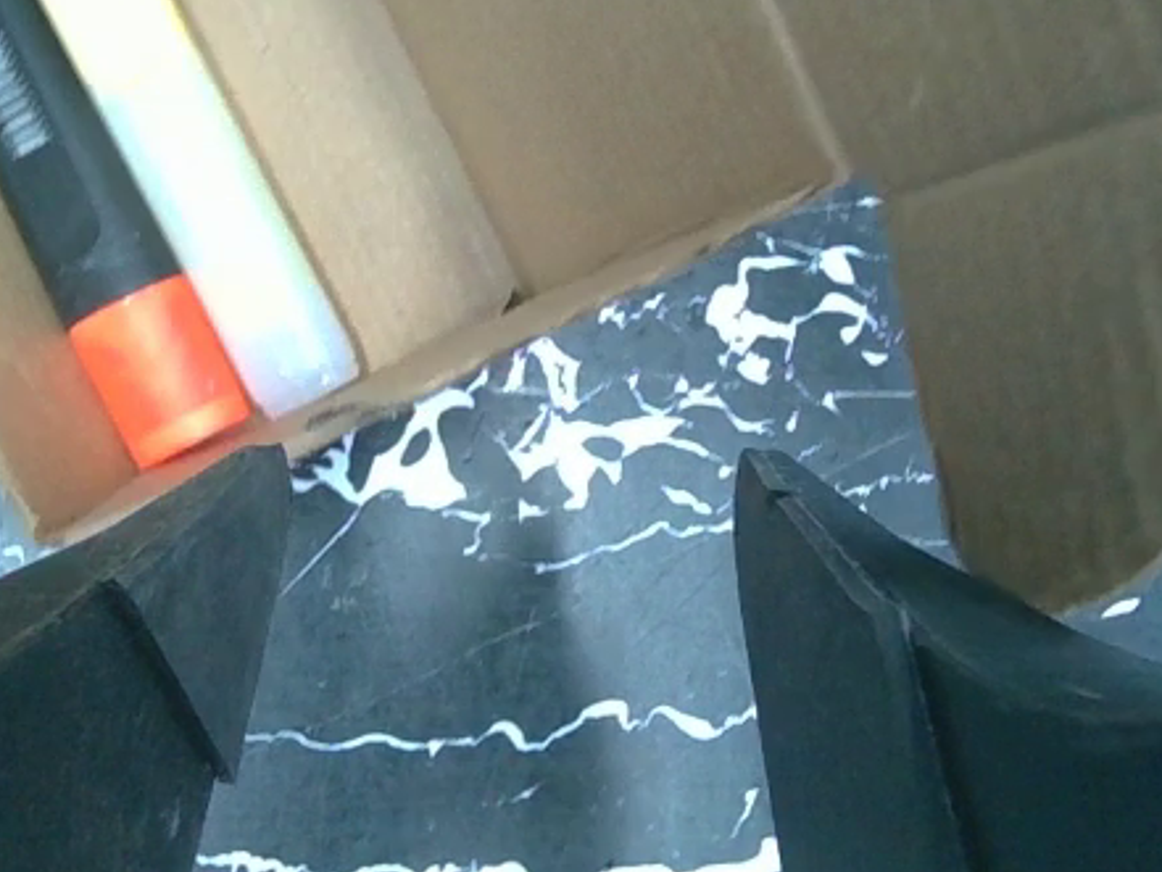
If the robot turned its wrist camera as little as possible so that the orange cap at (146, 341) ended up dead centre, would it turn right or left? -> Left.
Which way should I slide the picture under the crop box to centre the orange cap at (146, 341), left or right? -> Right.
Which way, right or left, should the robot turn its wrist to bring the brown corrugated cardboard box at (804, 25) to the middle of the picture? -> Right.
